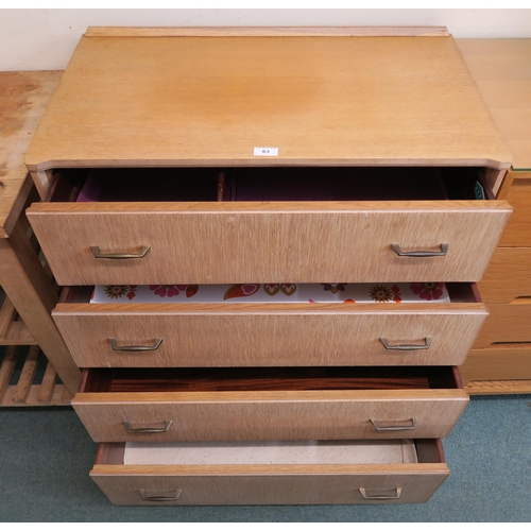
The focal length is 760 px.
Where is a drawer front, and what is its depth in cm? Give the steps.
Position in the image: (267, 239)
Opposite edges: (41, 243), (500, 235)
Span in pixels = sqrt((500 - 41)**2 + (243 - 235)**2) = 459 px
Real span ~ 73.7 cm
Distance = focal length * real span / span in pixels = 760 * 73.7 / 459 = 122.0 cm
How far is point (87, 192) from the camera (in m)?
1.365
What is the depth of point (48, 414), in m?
1.772
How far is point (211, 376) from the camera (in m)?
1.548
